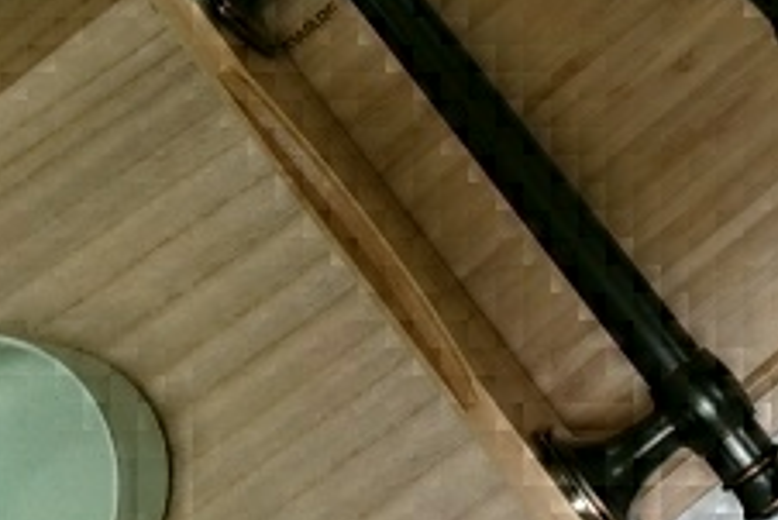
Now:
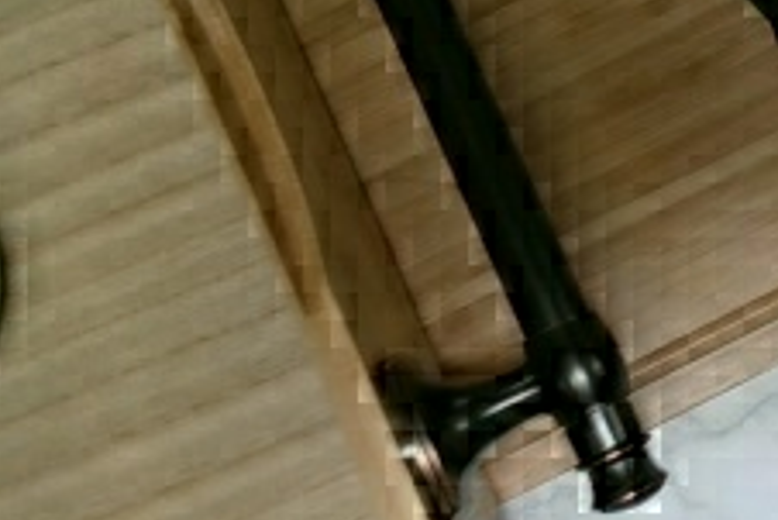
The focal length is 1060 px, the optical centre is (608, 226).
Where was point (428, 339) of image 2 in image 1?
[552, 406]
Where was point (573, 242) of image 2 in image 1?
[662, 289]
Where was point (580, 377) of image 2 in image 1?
[706, 407]
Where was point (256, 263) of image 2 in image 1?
[388, 374]
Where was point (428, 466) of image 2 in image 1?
[598, 514]
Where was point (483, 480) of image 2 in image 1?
[636, 519]
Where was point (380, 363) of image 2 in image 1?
[534, 433]
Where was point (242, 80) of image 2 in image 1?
[358, 219]
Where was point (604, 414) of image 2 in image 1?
[735, 436]
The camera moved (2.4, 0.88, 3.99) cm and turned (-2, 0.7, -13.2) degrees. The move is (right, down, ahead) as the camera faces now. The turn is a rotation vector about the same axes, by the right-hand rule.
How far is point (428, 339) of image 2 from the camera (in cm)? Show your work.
Same point in image 1: (552, 406)
Lens distortion: small
Corrected for the turn = (552, 406) rotated by (2, -0.7, 13.2) degrees = (504, 350)
Disparity in x = 504 - 428 = 76 px
Pixels from centre = 504 - 608 = -104 px
Depth = (focal length * move right - pixels from centre * move ahead) / disparity = (1060 * 2.4 - (-104) * 3.99) / 76 = (2544 - (-414.96)) / 76 = 2958.96 / 76 = 38.9 cm
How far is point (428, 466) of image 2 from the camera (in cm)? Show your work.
Same point in image 1: (598, 514)
Lens distortion: small
Corrected for the turn = (598, 514) rotated by (2, -0.7, 13.2) degrees = (525, 464)
Disparity in x = 525 - 428 = 97 px
Pixels from centre = 525 - 608 = -83 px
Depth = (focal length * move right - pixels from centre * move ahead) / disparity = (1060 * 2.4 - (-83) * 3.99) / 97 = (2544 - (-331.17)) / 97 = 2875.17 / 97 = 29.6 cm
